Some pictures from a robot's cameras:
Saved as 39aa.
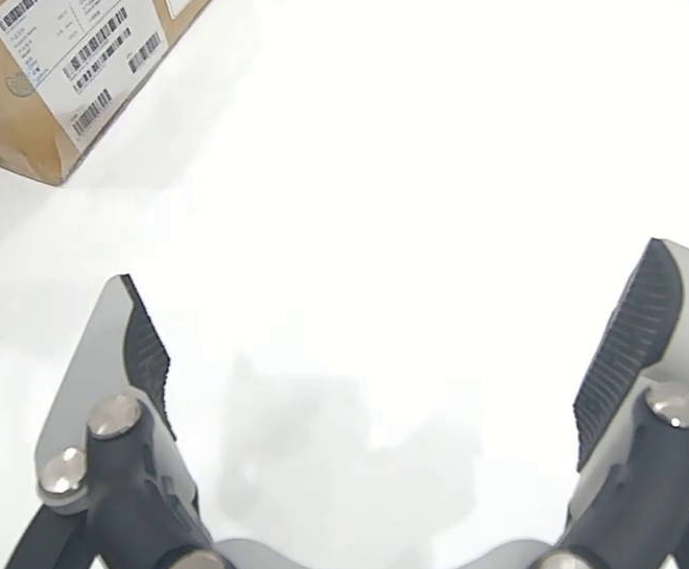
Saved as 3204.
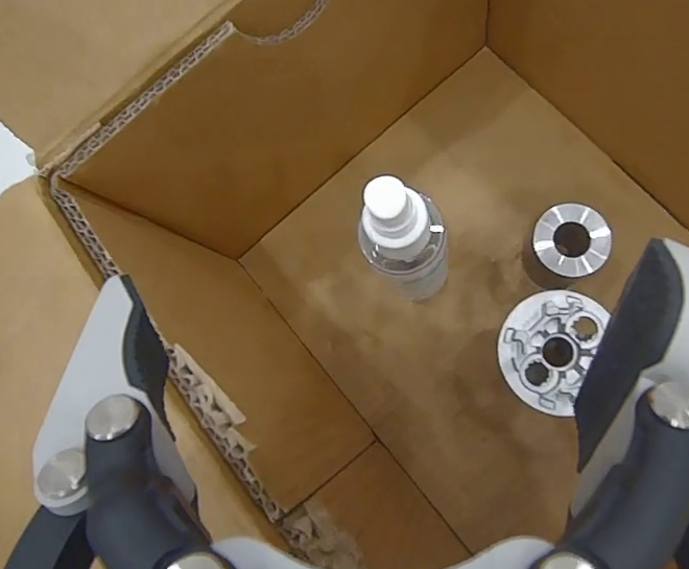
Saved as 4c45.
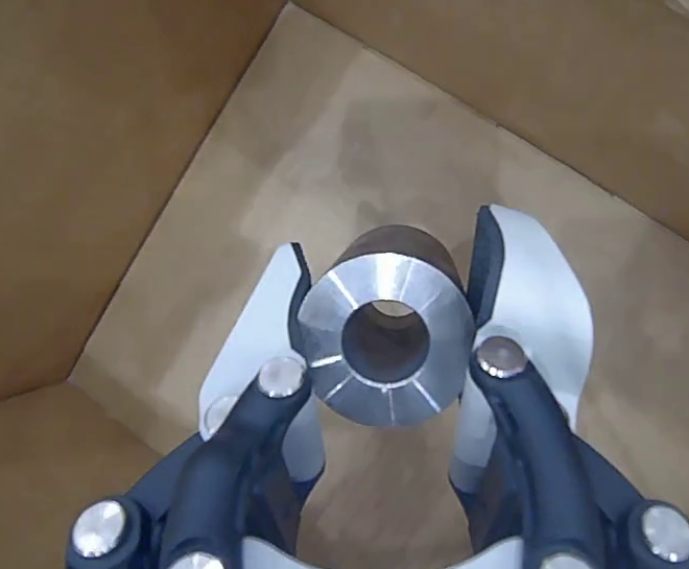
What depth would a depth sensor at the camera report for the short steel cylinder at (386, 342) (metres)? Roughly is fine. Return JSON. {"value_m": 0.11}
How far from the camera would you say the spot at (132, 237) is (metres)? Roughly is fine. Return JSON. {"value_m": 0.25}
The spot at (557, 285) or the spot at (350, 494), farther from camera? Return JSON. {"value": "spot at (350, 494)"}
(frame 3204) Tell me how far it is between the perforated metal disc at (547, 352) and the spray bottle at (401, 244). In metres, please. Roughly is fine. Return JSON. {"value_m": 0.10}
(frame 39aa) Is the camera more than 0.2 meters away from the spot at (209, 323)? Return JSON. {"value": true}
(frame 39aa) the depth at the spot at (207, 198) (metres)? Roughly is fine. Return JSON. {"value_m": 0.30}
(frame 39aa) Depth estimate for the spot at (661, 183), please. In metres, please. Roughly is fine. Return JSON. {"value_m": 0.29}
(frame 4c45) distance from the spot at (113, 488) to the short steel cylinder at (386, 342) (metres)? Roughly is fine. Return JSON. {"value_m": 0.18}
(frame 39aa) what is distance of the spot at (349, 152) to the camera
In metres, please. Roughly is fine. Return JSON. {"value_m": 0.31}
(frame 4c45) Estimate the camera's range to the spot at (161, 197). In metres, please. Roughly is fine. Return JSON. {"value_m": 0.25}
